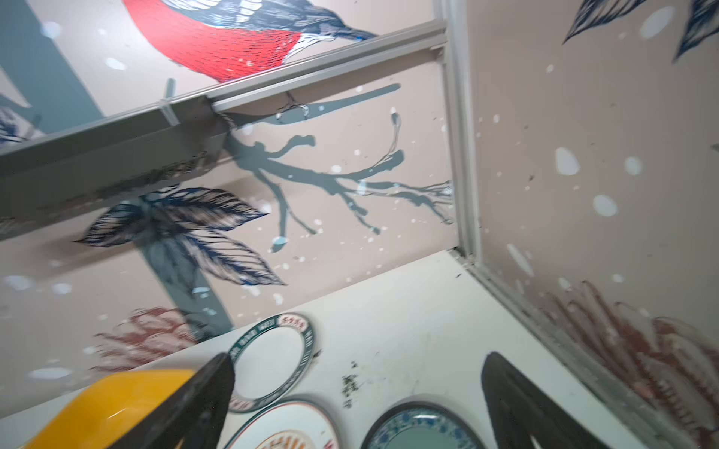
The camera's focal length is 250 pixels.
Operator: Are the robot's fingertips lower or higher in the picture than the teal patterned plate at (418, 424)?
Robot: higher
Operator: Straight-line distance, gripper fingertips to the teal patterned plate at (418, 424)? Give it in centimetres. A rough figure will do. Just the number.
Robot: 30
